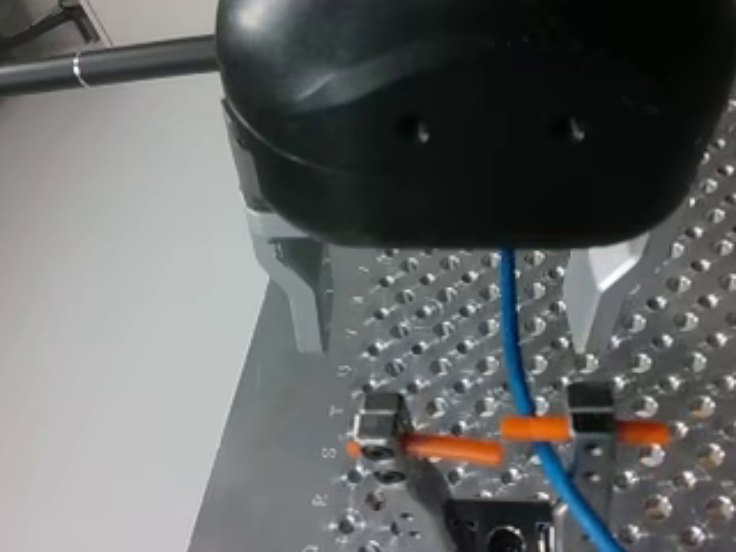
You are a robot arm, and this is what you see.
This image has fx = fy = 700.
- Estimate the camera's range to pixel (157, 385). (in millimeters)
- 1300 millimeters
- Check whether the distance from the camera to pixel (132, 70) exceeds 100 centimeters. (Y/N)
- N
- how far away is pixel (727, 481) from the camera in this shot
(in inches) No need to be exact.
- 9 inches
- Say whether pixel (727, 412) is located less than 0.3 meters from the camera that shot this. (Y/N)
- Y
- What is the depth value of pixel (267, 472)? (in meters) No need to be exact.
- 0.28 meters
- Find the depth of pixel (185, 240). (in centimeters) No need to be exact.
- 152 centimeters
